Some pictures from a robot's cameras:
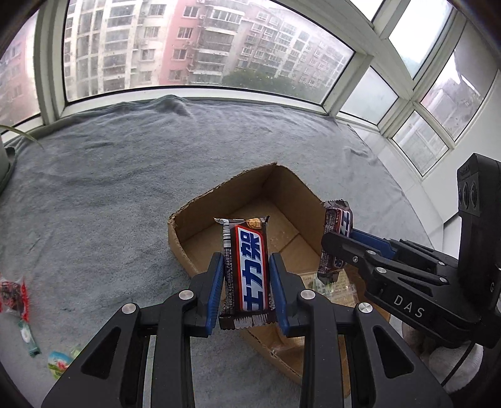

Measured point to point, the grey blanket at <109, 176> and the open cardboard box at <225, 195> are 17.4 centimetres apart.
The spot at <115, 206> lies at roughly 20.3 centimetres from the camera.
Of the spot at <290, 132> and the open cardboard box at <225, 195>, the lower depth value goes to the open cardboard box at <225, 195>.
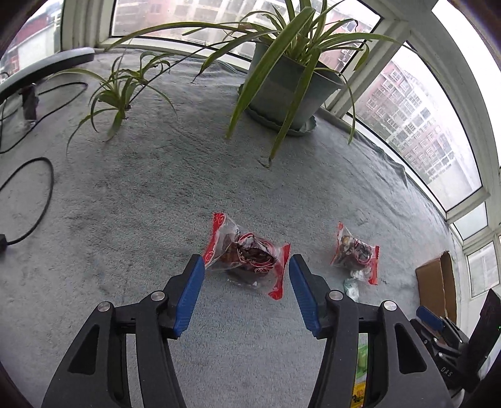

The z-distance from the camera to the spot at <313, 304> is 7.1 centimetres.
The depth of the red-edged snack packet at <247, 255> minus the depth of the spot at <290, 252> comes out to -4.6 centimetres.
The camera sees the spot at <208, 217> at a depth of 17.8 centimetres.
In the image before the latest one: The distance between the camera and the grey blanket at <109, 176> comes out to 22.1 centimetres.
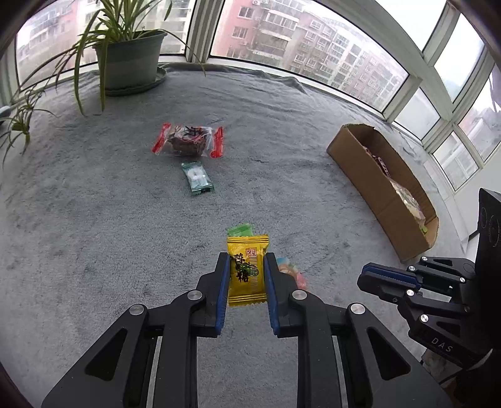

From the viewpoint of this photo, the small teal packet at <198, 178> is 20.8 centimetres away.
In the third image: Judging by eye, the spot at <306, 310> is 6.7 centimetres from the camera.
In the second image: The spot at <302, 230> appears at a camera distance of 21.0 centimetres.
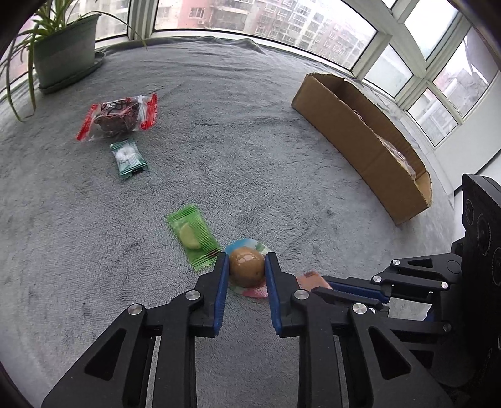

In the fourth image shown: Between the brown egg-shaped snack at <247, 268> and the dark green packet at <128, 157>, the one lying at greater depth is the dark green packet.
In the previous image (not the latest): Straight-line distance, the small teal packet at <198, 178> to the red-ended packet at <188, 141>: 4.6 centimetres.
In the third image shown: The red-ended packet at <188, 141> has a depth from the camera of 20.7 centimetres.
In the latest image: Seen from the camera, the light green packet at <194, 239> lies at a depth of 13.1 centimetres.
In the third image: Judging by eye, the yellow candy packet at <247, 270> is 11.7 centimetres from the camera.
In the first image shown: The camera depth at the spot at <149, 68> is 30.6 centimetres.
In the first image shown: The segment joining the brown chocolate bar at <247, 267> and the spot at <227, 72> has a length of 49.0 centimetres.
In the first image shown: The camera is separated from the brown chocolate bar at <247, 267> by 11.2 centimetres.
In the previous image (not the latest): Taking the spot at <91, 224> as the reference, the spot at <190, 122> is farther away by 11.6 centimetres.
